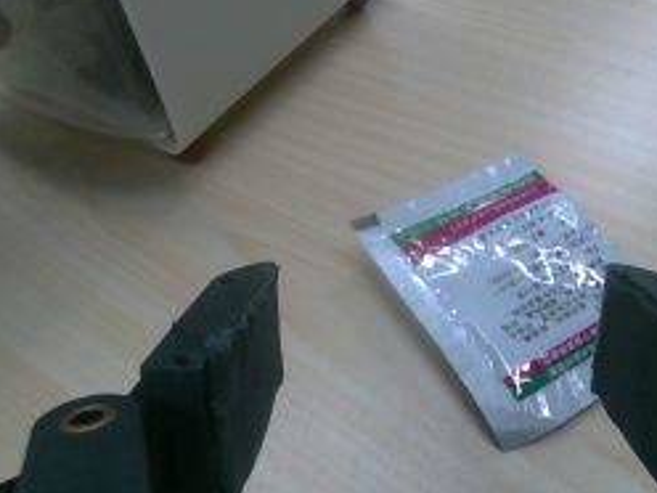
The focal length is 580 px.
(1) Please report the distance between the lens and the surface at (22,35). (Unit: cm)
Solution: 18.7
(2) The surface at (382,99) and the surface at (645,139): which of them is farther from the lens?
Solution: surface at (382,99)
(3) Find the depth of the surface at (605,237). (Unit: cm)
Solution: 18.1
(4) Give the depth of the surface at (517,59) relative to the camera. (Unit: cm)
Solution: 24.7
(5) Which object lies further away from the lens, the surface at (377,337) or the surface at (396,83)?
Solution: surface at (396,83)
